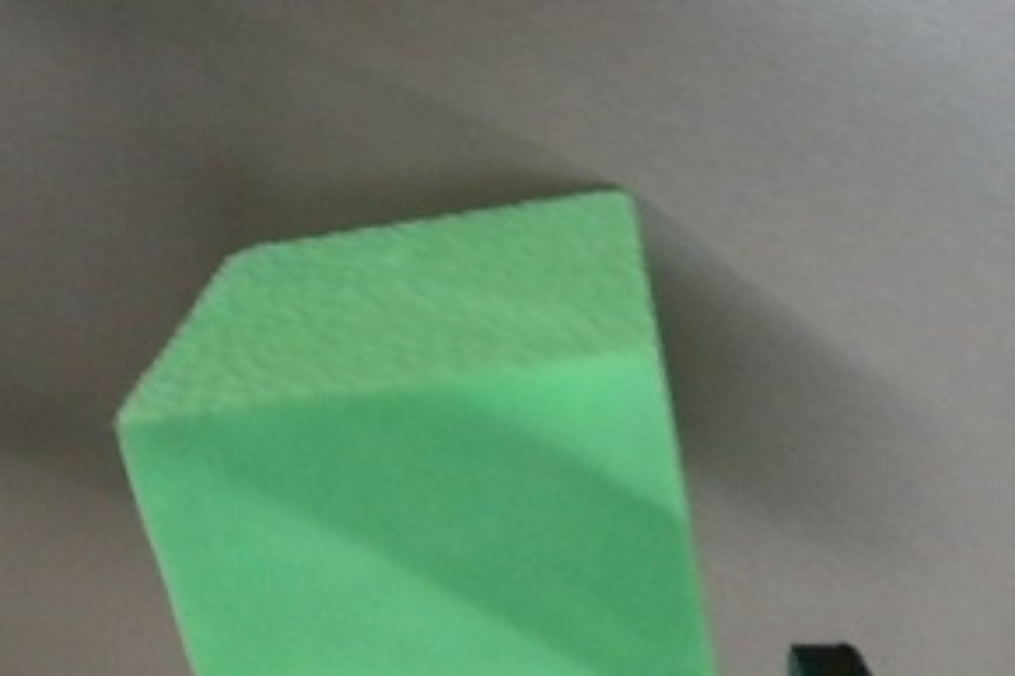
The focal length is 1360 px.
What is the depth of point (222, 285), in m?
0.186
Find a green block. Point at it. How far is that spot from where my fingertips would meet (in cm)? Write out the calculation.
Where the fingertips would meet: at (395, 667), depth ≈ 16.4 cm
Green block: at (400, 446), depth ≈ 14.4 cm
Ahead = object depth - fingertip depth = 14.4 - 16.4 = -2.0 cm
Right of the fingertips ≈ 0.2 cm
Down from the fingertips ≈ -3.1 cm
Distance = √(ahead² + right² + down²) = √((-2.0)² + 0.2² + (-3.1)²) = 3.7 cm
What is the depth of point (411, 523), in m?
0.146
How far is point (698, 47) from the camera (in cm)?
19.1
